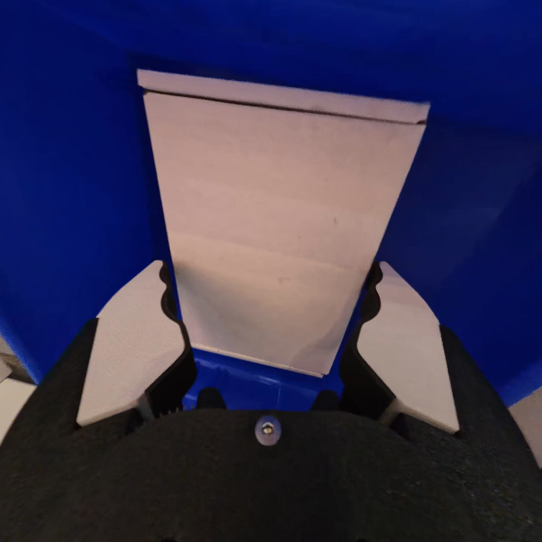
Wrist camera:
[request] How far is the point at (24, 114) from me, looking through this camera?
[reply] It's roughly 92mm from the lens.
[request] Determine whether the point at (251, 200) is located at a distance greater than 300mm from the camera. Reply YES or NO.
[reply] NO
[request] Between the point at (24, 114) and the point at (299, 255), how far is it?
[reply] Straight line: 130mm.
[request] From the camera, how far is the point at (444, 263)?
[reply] About 155mm from the camera.
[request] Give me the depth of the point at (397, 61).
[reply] Estimated at 74mm.
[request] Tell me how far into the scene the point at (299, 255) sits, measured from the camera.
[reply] Estimated at 117mm.
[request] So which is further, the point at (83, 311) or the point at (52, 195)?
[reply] My answer is the point at (83, 311).
